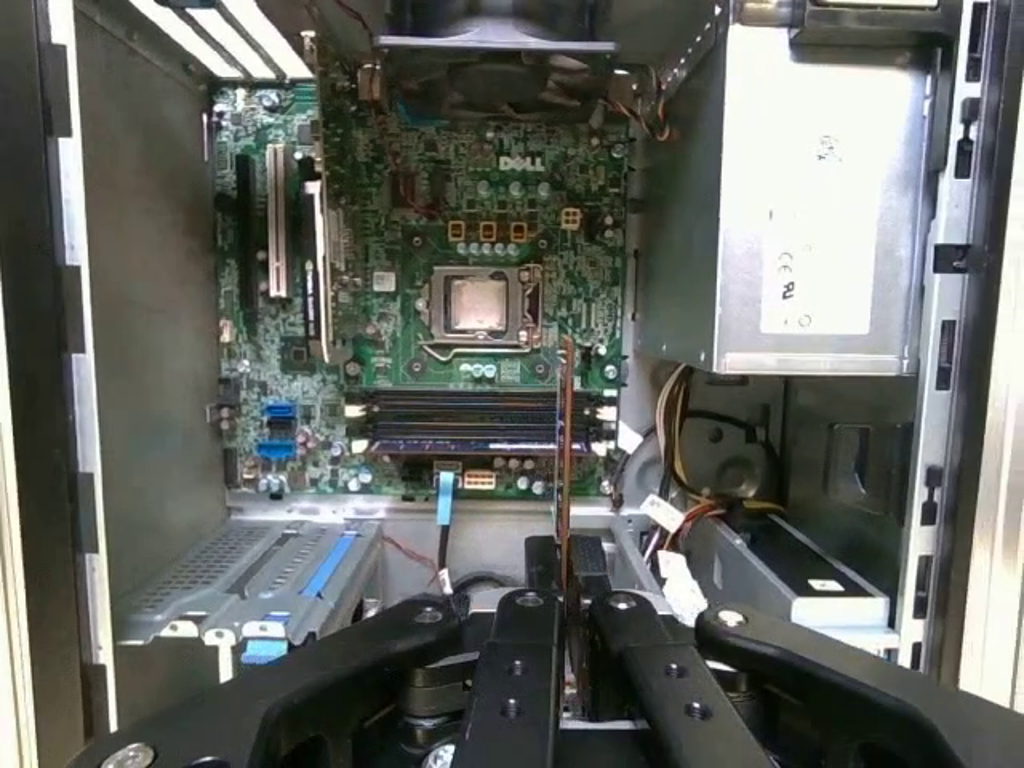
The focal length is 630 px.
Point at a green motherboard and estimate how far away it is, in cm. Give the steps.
Location: (436, 255)
Opposite edges: (217, 274), (623, 284)
Span in the image = sqrt((623 - 217)^2 + (284 - 274)^2) = 406 px
Actual span: about 24.4 cm
Distance from the camera = focal length * actual span / span in the image = 630 * 24.4 / 406 = 37.9 cm
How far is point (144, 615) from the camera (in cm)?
27.4
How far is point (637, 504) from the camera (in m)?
0.405
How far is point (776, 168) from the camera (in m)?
0.237
